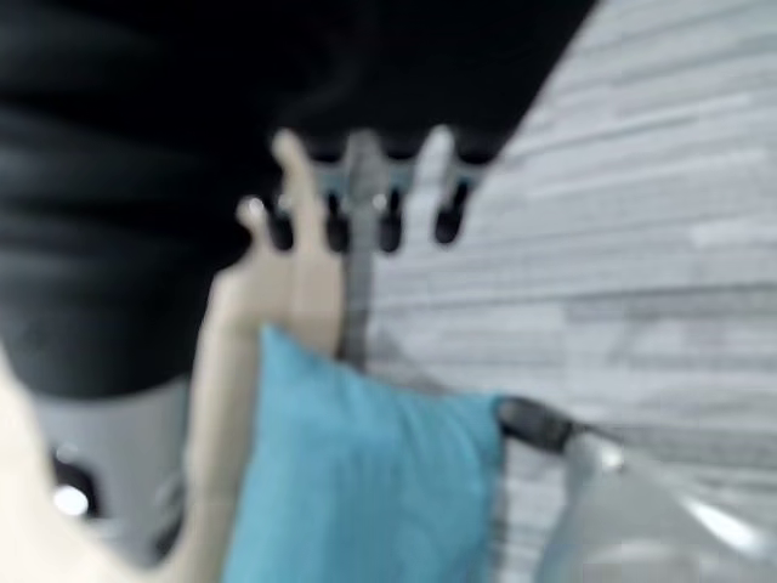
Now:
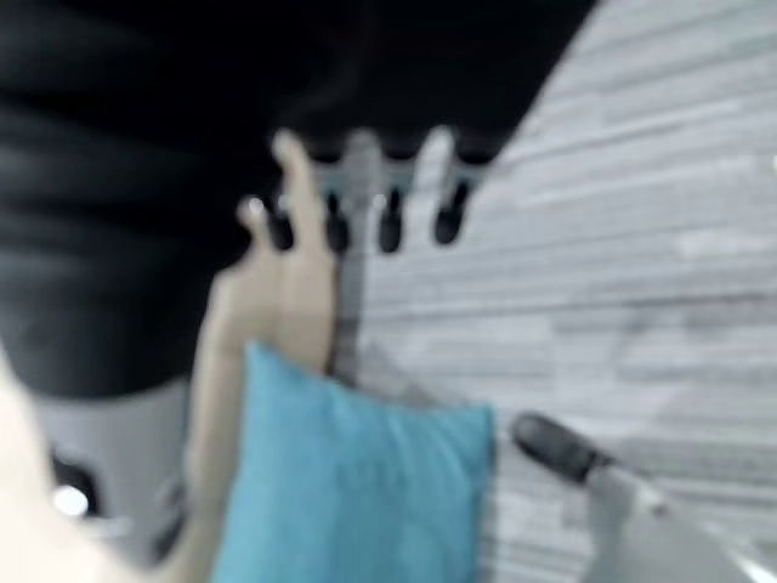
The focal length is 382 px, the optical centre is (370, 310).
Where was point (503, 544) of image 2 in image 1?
[514, 529]
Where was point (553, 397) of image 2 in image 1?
[564, 385]
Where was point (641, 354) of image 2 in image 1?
[653, 342]
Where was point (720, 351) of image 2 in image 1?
[731, 339]
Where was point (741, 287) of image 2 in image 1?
[752, 276]
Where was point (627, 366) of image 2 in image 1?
[638, 354]
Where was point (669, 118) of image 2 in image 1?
[681, 111]
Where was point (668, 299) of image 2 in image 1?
[680, 288]
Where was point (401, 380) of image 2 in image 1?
[411, 369]
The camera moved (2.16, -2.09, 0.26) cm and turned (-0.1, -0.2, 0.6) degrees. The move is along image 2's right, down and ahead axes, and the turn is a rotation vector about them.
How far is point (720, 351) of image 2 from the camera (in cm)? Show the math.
In image 1: (731, 339)
Lens distortion: small
Without the rotation = (731, 339) rotated by (0.1, 0.2, -0.6) degrees = (734, 335)
Disparity in y = 335 - 351 = -16 px
Pixels from centre = 335 - 310 = 25 px
Depth = (focal length * move down - pixels from centre * move ahead) / disparity = (382 * (-2.09) - 25 * 0.26) / (-16) = (-798.38 - 6.5) / (-16) = -804.88 / (-16) = 50.3 cm
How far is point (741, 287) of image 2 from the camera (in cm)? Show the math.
In image 1: (752, 276)
Lens distortion: small
Without the rotation = (752, 276) rotated by (0.1, 0.2, -0.6) degrees = (754, 271)
Disparity in y = 271 - 287 = -16 px
Pixels from centre = 271 - 310 = -39 px
Depth = (focal length * move down - pixels from centre * move ahead) / disparity = (382 * (-2.09) - (-39) * 0.26) / (-16) = (-798.38 - (-10.14)) / (-16) = -788.24 / (-16) = 49.3 cm
